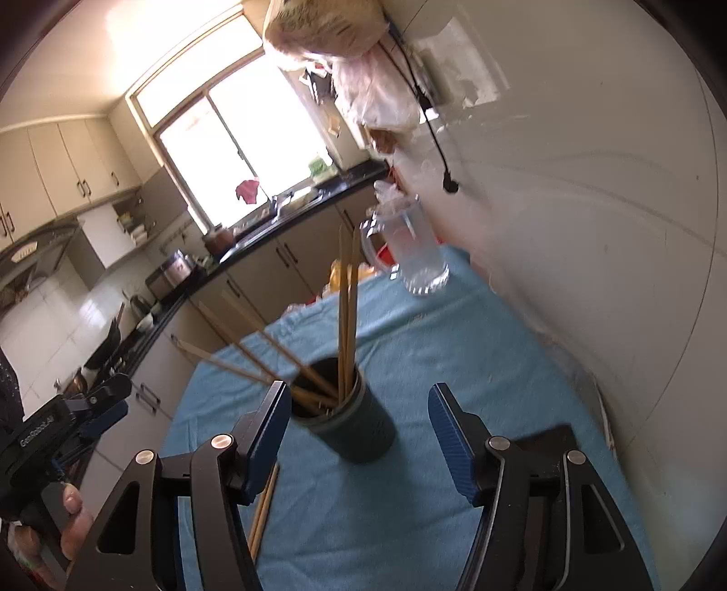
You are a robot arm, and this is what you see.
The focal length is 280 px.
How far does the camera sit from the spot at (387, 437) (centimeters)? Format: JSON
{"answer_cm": 27}
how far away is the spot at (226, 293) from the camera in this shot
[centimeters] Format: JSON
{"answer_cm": 157}
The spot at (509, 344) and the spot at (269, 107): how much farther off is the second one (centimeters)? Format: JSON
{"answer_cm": 121}
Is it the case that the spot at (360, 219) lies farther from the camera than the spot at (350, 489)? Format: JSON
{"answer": true}
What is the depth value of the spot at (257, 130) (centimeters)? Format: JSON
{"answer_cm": 159}
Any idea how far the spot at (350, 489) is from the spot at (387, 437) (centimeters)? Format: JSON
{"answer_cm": 7}
